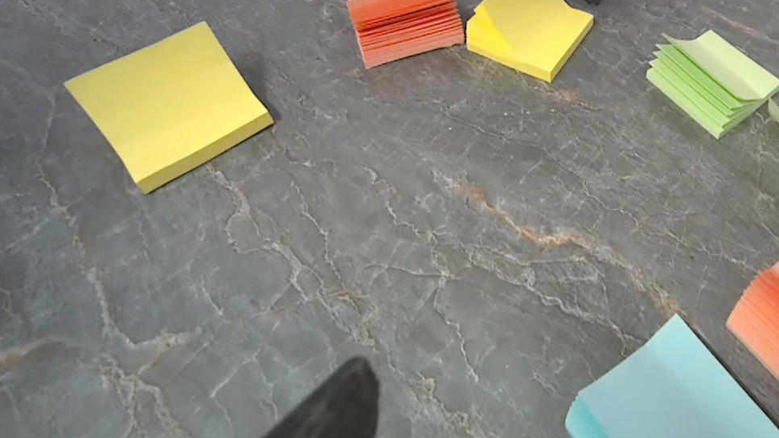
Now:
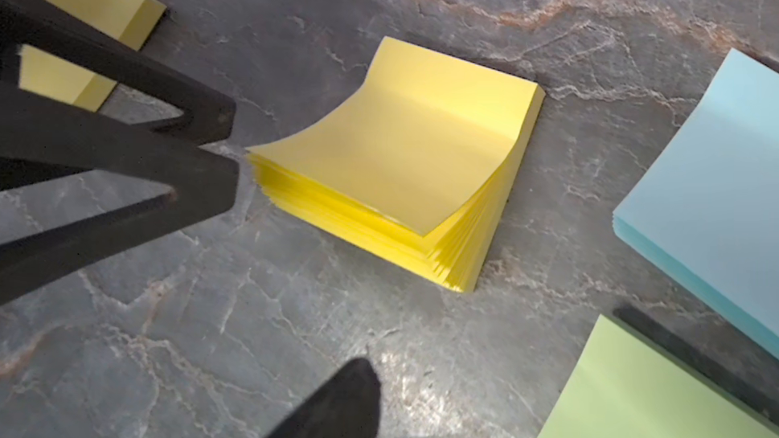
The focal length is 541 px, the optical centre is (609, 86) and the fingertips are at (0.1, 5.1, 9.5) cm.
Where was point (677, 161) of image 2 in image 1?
[623, 378]
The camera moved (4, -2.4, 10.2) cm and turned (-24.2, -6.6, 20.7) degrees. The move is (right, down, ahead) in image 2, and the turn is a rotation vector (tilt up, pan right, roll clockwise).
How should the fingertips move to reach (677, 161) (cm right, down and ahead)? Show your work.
In image 1: (623, 378)
Lens distortion: small, but non-square pixels can throw off triangulation
Depth ≈ 18.1 cm
Right of the camera ≈ 2.3 cm
Down from the camera ≈ 2.3 cm
From the fingertips = (right, down, depth) - fingertips = (2.3, 2.3, 18.1) - (0.1, 5.1, 9.5) = (2.2, -2.8, 8.6) cm
Between the fingers? no
